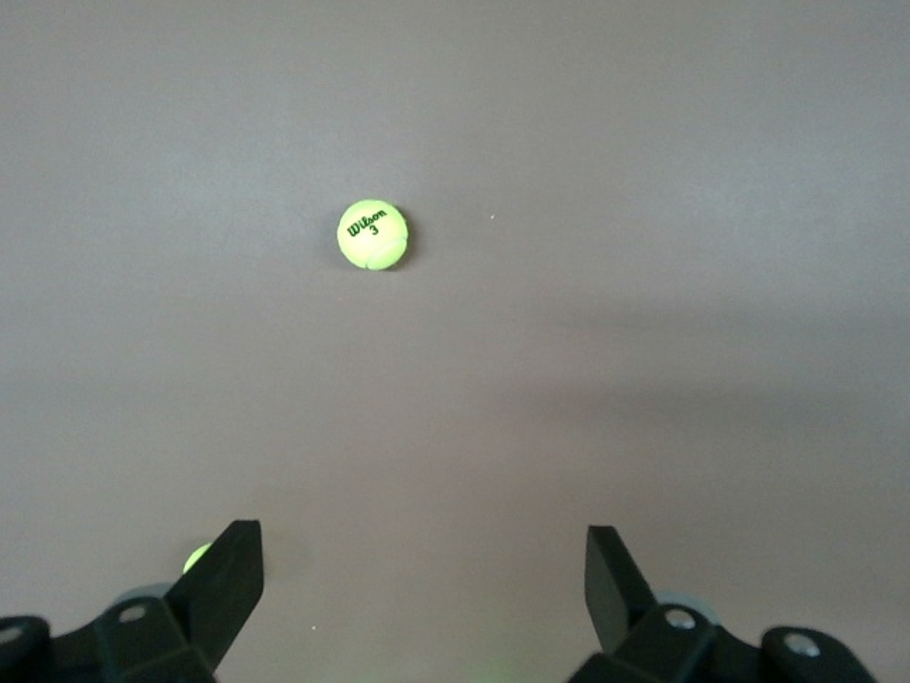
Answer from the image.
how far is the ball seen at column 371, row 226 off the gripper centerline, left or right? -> 7.4cm to the left
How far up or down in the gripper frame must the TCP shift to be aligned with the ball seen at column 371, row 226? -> 14.5cm up
